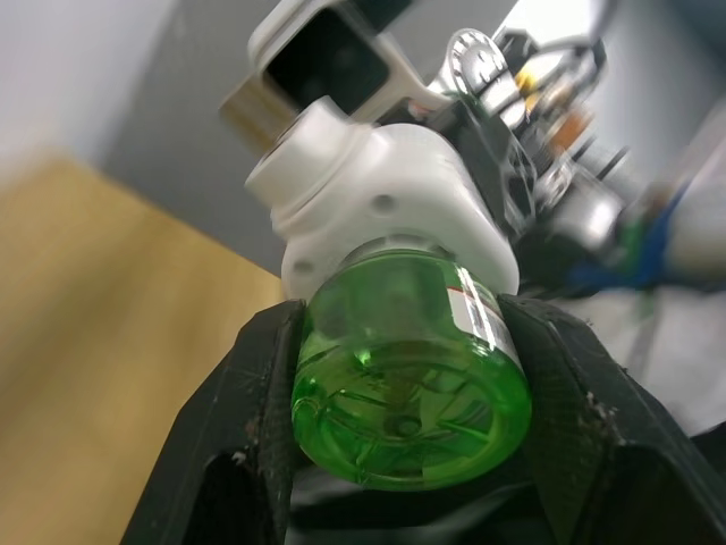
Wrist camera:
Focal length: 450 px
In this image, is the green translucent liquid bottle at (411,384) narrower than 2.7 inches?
yep
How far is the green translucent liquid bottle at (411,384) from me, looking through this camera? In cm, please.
7.6 centimetres
